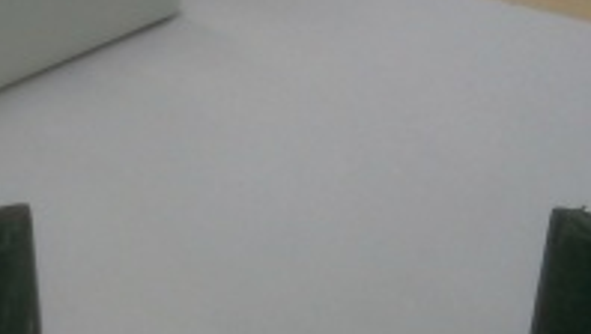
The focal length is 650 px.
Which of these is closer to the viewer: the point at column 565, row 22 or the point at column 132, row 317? It's the point at column 132, row 317.
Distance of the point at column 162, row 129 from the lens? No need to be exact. Roughly 13 in.
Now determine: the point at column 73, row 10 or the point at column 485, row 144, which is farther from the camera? The point at column 73, row 10 sits farther back.
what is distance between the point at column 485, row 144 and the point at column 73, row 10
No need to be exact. ~10 in
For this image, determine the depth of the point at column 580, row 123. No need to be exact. Depth: 13 in.
